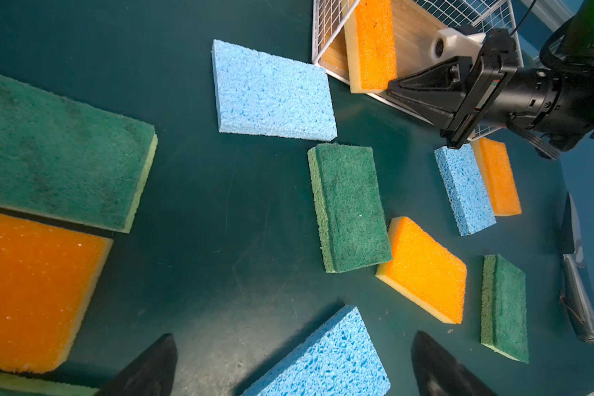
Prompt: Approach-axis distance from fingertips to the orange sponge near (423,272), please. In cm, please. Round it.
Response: 13cm.

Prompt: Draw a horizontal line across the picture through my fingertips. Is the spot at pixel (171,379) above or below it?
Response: Below.

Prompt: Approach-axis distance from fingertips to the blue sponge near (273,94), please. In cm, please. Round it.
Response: 17cm.

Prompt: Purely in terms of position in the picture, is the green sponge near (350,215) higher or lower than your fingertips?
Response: Higher.

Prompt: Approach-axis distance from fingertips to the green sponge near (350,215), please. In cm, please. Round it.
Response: 13cm.

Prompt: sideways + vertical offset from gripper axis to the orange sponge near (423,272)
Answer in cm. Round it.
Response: 14cm to the right / 9cm down.

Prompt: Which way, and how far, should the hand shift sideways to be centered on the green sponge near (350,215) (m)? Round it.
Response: 0.05m to the right.

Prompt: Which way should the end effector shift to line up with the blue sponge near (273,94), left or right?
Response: Left.

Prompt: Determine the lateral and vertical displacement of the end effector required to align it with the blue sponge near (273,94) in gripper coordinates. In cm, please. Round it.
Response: 2cm to the left / 7cm up.

